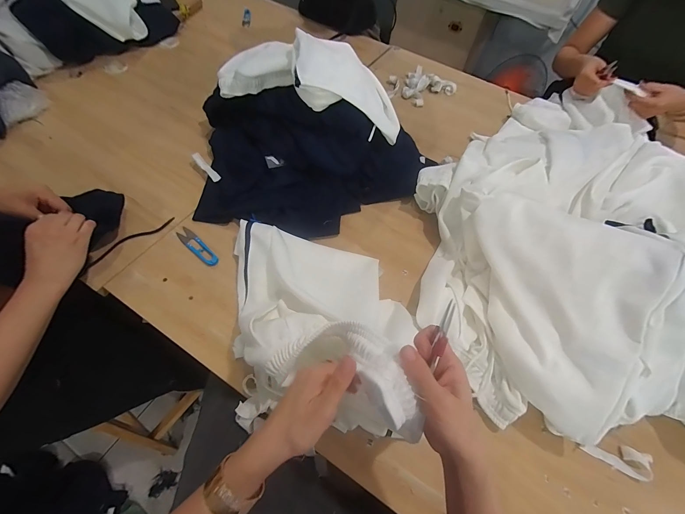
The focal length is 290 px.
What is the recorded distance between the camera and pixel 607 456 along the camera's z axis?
445mm

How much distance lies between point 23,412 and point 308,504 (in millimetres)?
450

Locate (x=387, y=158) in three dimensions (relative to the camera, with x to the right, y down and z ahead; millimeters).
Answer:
(106, -230, 687)

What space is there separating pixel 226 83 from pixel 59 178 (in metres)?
0.366

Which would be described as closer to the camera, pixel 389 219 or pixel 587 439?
pixel 587 439

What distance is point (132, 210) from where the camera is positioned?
615mm

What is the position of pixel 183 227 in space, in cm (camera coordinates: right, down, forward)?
(-33.4, -6.2, 61.3)

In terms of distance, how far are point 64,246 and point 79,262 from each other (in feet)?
0.095

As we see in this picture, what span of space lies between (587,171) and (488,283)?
0.298 metres

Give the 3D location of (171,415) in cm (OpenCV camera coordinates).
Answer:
(-54.5, 50.3, 93.0)

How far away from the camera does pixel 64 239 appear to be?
0.434 metres

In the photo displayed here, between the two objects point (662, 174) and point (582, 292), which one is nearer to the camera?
point (582, 292)

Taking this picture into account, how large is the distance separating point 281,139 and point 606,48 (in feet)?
3.533

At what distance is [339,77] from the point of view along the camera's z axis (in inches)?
21.69

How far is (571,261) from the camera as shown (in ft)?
1.390

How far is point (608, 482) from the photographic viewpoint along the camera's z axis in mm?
435

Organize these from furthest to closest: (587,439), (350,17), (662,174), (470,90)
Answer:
(350,17)
(470,90)
(662,174)
(587,439)

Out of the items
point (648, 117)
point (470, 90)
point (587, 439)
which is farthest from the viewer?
point (470, 90)

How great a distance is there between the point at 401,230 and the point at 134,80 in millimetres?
865

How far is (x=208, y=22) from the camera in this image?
3.338 feet

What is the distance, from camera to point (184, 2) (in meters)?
1.043

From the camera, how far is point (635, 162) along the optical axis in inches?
20.52

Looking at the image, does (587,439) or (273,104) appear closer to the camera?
(587,439)
